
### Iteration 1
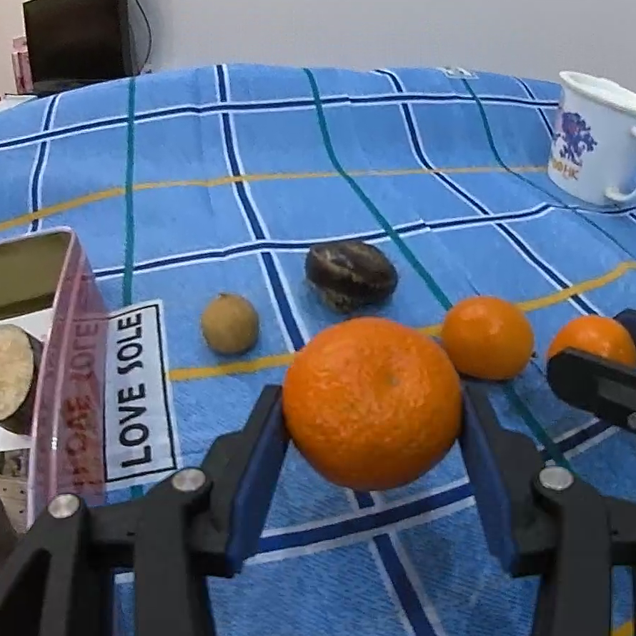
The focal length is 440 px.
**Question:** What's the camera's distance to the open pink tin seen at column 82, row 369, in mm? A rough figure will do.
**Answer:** 138 mm or so.


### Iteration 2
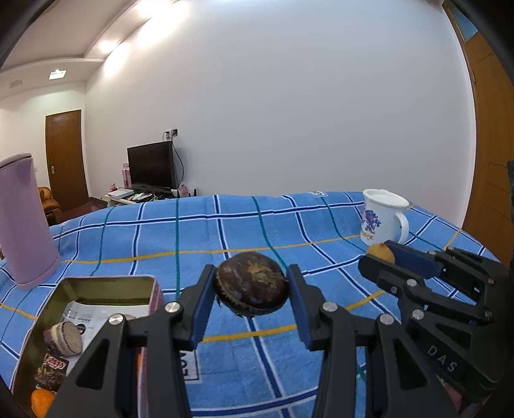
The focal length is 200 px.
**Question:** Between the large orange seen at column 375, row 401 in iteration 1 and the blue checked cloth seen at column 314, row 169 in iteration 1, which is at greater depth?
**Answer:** The farther one is the blue checked cloth.

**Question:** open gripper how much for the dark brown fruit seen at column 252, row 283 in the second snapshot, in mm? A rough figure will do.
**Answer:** That'd be about 38 mm.

